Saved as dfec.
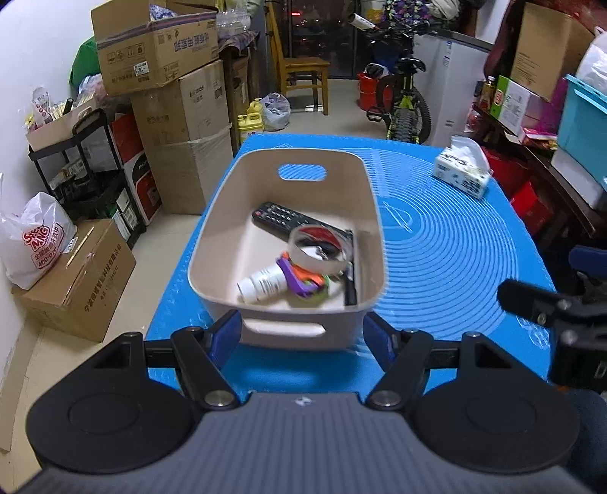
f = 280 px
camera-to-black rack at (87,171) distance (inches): 30.5
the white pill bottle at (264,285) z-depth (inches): 14.5
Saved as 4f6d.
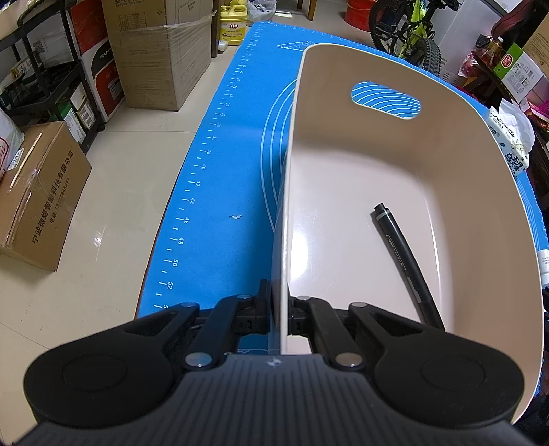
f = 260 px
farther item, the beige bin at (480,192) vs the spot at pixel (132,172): spot at pixel (132,172)
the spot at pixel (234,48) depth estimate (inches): 44.1
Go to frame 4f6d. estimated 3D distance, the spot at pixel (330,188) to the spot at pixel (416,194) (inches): 4.4
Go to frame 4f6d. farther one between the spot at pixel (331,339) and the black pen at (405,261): black pen at (405,261)
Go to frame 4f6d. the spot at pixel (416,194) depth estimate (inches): 10.7
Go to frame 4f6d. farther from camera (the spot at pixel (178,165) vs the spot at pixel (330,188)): spot at pixel (178,165)
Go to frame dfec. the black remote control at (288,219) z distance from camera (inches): 18.9
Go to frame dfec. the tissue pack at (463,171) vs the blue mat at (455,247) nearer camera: blue mat
